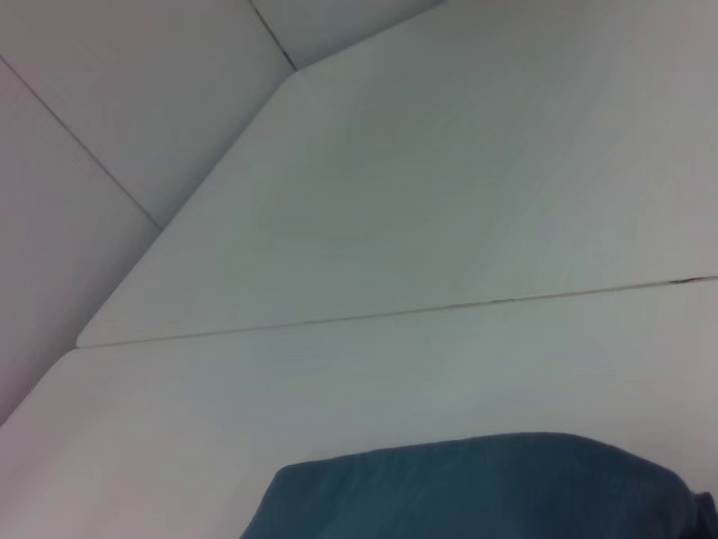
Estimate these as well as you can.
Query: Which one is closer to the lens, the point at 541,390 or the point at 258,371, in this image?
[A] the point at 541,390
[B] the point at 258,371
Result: A
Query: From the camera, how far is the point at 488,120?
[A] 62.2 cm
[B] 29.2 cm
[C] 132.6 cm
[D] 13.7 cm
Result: A
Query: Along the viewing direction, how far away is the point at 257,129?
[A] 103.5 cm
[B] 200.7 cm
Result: A
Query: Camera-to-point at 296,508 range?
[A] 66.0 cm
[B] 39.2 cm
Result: B
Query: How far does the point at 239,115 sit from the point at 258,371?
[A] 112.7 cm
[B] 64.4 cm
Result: B
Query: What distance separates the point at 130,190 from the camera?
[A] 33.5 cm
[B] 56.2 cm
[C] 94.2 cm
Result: C
